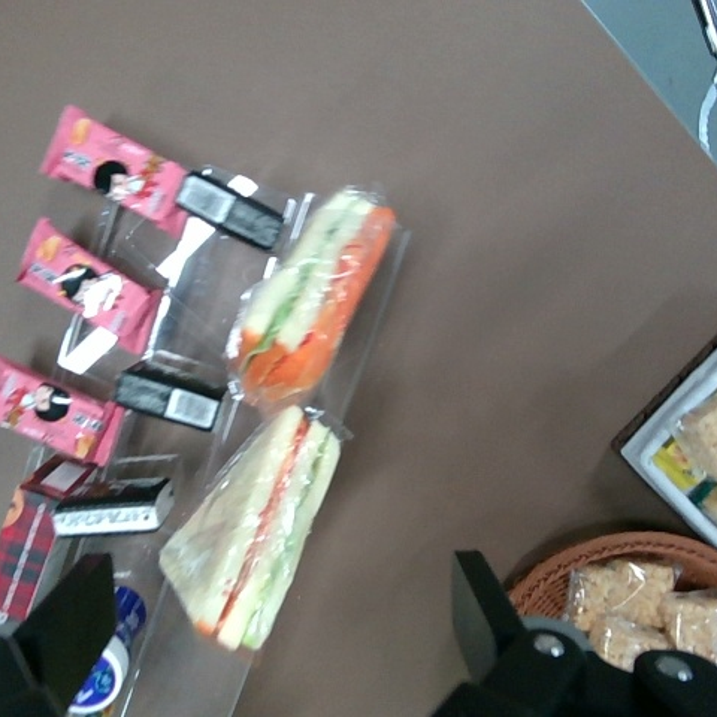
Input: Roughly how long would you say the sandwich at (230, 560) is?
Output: Maybe 5.8 inches.
